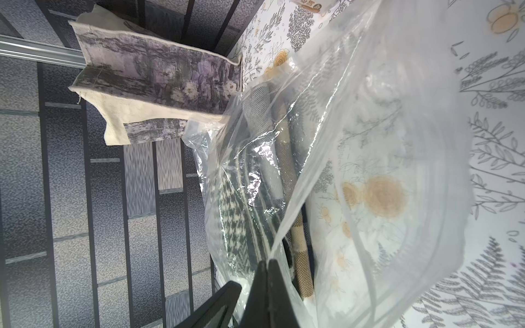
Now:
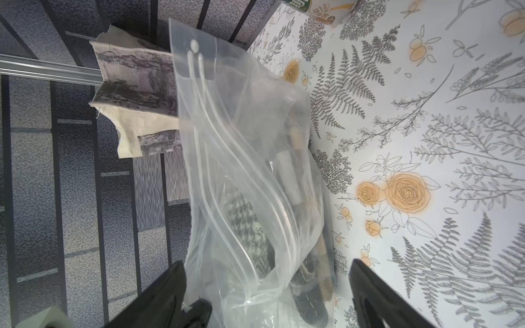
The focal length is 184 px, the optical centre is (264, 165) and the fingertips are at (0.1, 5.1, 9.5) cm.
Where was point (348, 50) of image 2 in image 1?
[335, 42]
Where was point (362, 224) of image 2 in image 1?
[340, 225]
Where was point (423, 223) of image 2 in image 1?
[396, 229]
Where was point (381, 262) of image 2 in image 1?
[355, 265]
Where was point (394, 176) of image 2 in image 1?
[372, 178]
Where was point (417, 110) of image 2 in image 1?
[397, 111]
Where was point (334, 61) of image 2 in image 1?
[321, 53]
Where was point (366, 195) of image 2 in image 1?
[345, 196]
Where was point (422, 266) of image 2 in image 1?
[393, 272]
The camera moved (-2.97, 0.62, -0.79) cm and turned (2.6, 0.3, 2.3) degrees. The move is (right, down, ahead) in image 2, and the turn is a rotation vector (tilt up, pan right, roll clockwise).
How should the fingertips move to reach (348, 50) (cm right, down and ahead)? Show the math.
In image 1: (335, 42)
Lens distortion: small
With the camera's turn undone = (335, 42) rotated by (-2.6, -0.3, -2.3) degrees = (327, 51)
Parallax in x = 327 - 348 = -21 px
Pixels from centre = 327 - 264 = 63 px
Depth = (focal length × move right - pixels from centre × move ahead) / parallax = (184 × (-2.97) - 63 × (-0.79)) / (-21) = (-546.48 - (-49.77)) / (-21) = -496.71 / (-21) = 23.7 cm
Right of the camera ≈ 10.7 cm
Down from the camera ≈ -13.8 cm
Offset = (right, down, depth) - fingertips = (10.7, -13.8, 23.7) - (0.1, 5.1, 9.5) = (10.6, -18.9, 14.2) cm
Between the fingers? no
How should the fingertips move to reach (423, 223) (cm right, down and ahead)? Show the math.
In image 1: (396, 229)
Lens distortion: small
With the camera's turn undone = (396, 229) rotated by (-2.6, -0.3, -2.3) degrees = (399, 233)
Parallax in x = 399 - 423 = -24 px
Pixels from centre = 399 - 264 = 135 px
Depth = (focal length × move right - pixels from centre × move ahead) / parallax = (184 × (-2.97) - 135 × (-0.79)) / (-24) = (-546.48 - (-106.65)) / (-24) = -439.83 / (-24) = 18.3 cm
Right of the camera ≈ 15.8 cm
Down from the camera ≈ 5.4 cm
Offset = (right, down, depth) - fingertips = (15.8, 5.4, 18.3) - (0.1, 5.1, 9.5) = (15.7, 0.3, 8.8) cm
Between the fingers? no
